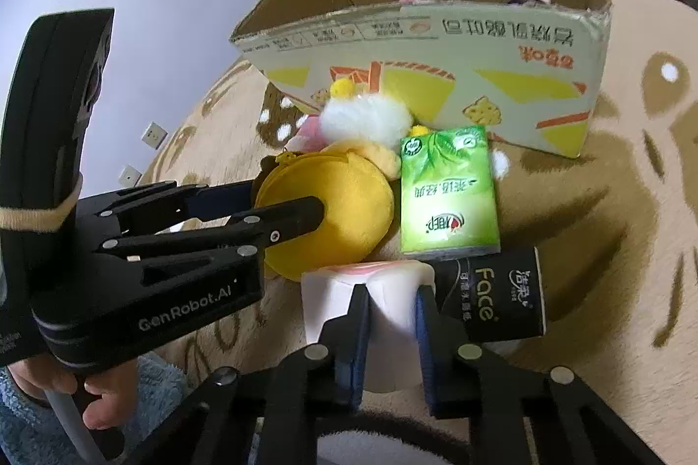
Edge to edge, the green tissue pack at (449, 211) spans 2 inches.
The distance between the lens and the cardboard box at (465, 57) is 5 inches.
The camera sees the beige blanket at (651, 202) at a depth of 5 inches.
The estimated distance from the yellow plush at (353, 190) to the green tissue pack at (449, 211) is 2 inches.
